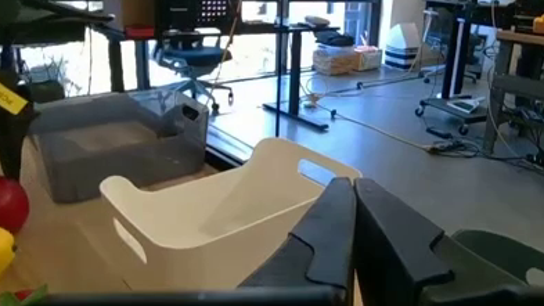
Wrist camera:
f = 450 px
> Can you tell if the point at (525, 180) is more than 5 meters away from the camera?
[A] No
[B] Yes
[A]
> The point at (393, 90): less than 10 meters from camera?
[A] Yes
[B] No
[A]
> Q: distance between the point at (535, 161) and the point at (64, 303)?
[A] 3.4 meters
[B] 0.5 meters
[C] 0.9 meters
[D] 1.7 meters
[A]
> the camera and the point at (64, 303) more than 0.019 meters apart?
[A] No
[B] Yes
[B]
